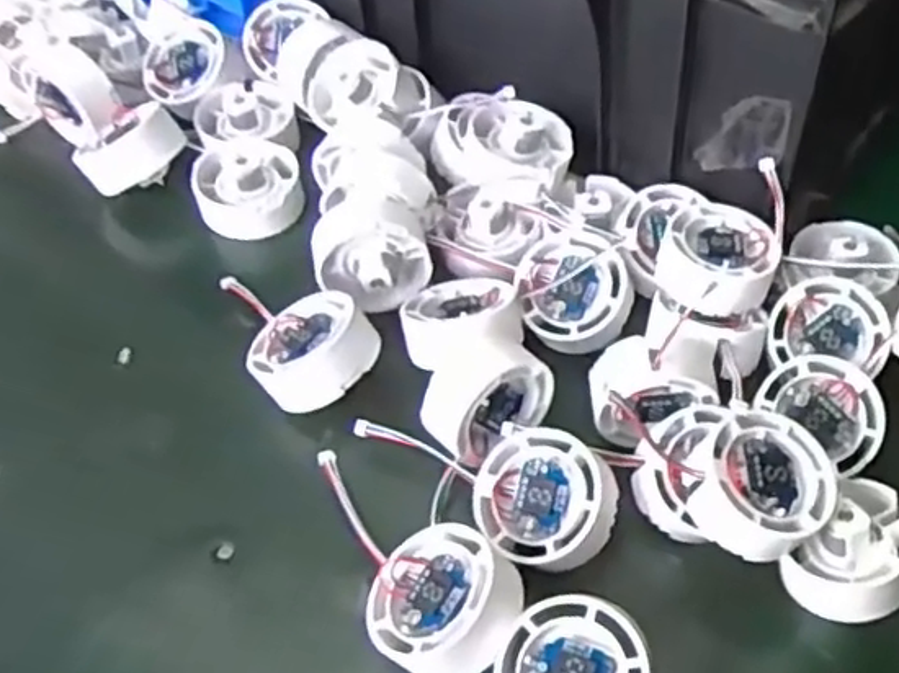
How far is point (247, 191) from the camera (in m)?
0.50
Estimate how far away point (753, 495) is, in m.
0.36
